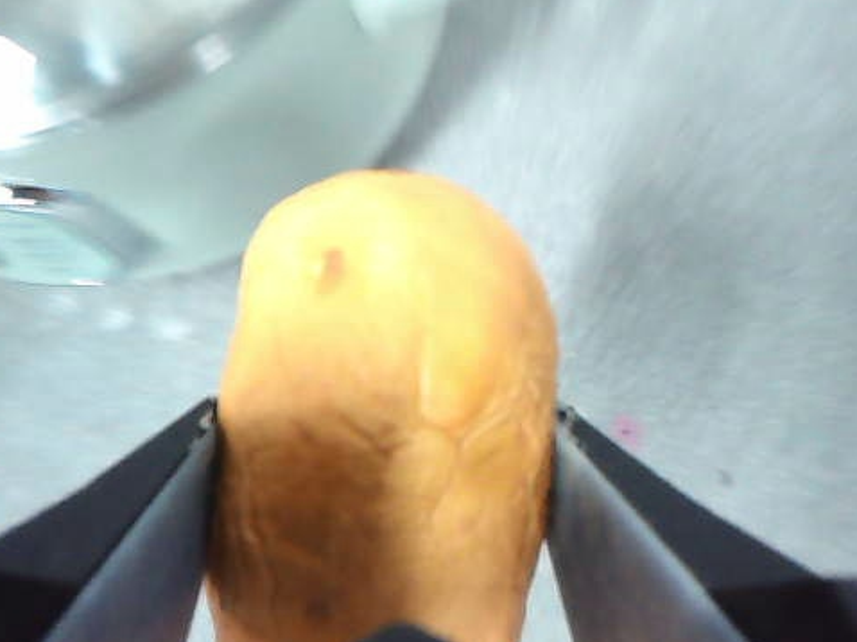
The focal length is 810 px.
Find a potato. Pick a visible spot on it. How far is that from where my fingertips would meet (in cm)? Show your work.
Where the fingertips would meet: at (391, 418), depth ≈ 13.4 cm
Potato: at (388, 386), depth ≈ 9.7 cm
Forward = object depth - fingertip depth = 9.7 - 13.4 = -3.7 cm
Right of the fingertips ≈ 0.0 cm
Down from the fingertips ≈ -1.1 cm
Distance = √(forward² + right² + down²) = √((-3.7)² + 0.0² + (-1.1)²) = 3.9 cm
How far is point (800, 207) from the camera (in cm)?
30.3
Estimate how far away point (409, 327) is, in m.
0.099
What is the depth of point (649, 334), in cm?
29.9
